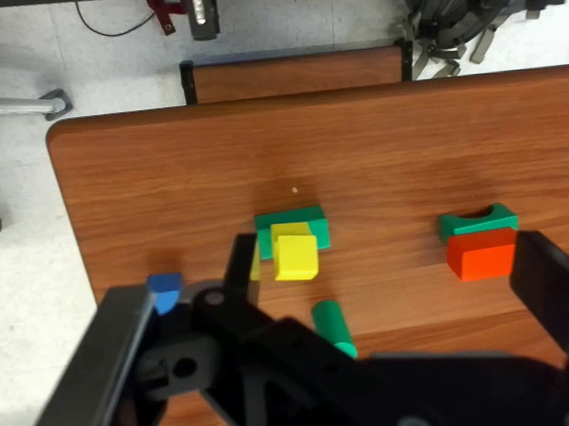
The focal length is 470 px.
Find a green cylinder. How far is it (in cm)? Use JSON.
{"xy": [327, 313], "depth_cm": 45.6}
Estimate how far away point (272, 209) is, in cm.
41.4
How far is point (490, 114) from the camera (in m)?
0.415
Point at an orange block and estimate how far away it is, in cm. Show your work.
Location: (478, 251)
Edge pixels: (479, 231), (486, 278)
Apparent size = √((486 − 479)² + (278 − 231)²) = 48 px
Real size ≈ 4.0 cm
Distance = focal length × real size ÷ apparent size = 470 × 4.0 ÷ 48 = 39.2 cm
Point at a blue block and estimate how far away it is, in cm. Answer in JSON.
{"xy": [164, 284], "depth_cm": 40.6}
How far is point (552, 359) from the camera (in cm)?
55.9
